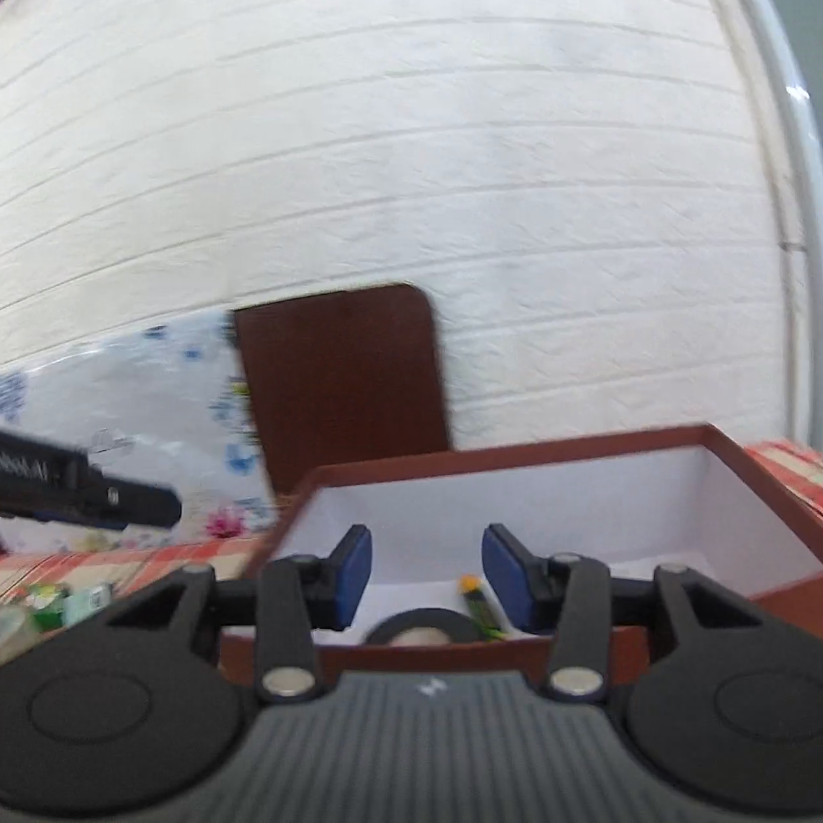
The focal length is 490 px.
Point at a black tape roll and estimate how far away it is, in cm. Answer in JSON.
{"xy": [461, 629], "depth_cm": 27.0}
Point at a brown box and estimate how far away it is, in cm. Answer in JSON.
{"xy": [642, 499], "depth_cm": 30.6}
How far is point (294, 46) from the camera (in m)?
0.39
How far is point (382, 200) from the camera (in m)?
0.44
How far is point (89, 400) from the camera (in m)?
0.45
